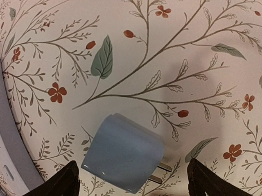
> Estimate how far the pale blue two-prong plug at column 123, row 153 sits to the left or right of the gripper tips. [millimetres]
Left by 6 mm
